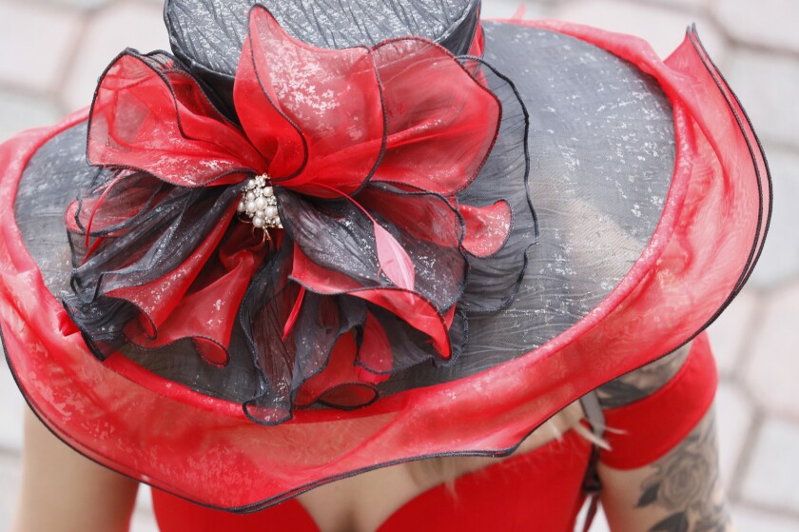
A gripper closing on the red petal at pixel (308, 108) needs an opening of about 7.7 centimetres.
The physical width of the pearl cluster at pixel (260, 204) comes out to 2.2 centimetres.
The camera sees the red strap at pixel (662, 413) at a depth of 99.0 centimetres.
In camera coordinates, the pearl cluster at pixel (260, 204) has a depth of 81.2 centimetres.
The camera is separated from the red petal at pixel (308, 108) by 78.3 centimetres.
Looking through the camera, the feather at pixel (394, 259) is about 80.3 centimetres away.
